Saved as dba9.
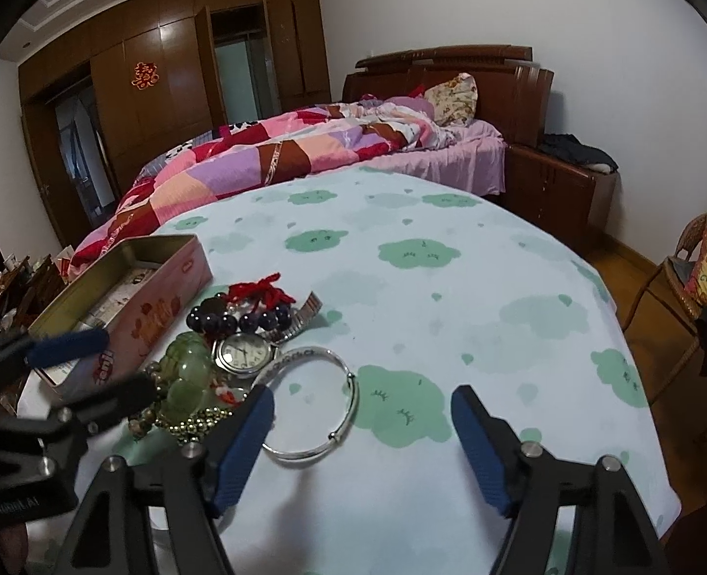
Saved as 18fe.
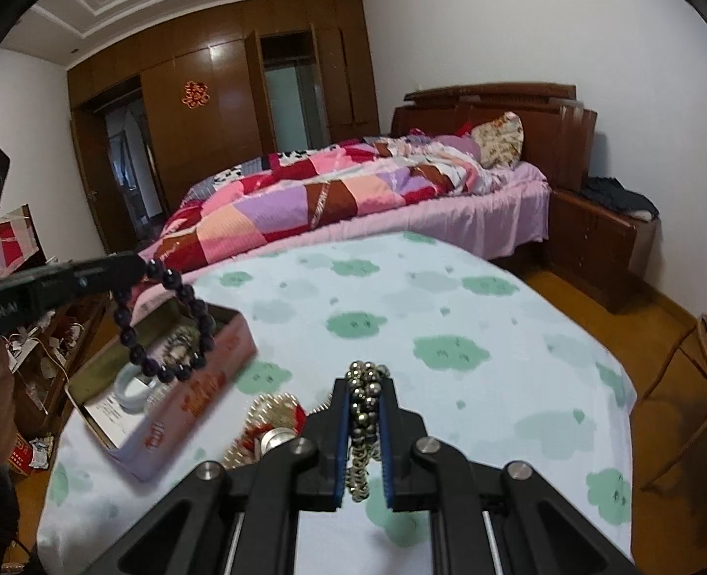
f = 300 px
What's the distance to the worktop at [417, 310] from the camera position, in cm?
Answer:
31.9cm
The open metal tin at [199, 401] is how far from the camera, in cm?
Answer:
23.5cm
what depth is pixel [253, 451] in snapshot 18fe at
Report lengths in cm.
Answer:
18.9cm
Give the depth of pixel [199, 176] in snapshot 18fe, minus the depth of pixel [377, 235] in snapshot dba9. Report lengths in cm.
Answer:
253.2cm
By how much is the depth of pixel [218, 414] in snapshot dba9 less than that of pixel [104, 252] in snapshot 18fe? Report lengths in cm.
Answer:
235.6cm
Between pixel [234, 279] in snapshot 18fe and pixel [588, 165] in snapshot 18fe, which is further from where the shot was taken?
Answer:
Pixel [588, 165] in snapshot 18fe
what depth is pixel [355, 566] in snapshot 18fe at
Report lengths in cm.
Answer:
11.7cm
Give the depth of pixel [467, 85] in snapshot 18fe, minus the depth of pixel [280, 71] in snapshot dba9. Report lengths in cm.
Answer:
-75.5cm
